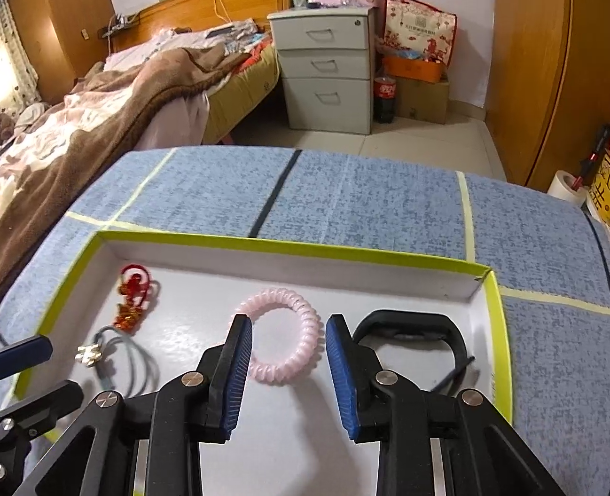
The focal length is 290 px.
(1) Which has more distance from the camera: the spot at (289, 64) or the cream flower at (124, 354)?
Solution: The farther one is the spot at (289, 64).
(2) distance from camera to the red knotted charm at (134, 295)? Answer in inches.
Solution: I'd say 6.7 inches.
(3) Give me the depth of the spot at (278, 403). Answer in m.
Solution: 0.133 metres from the camera.
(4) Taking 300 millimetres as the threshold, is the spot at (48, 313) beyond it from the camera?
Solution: no
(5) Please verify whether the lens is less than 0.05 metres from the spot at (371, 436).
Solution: no
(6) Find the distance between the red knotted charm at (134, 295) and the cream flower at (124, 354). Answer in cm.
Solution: Looks like 4.1 centimetres.
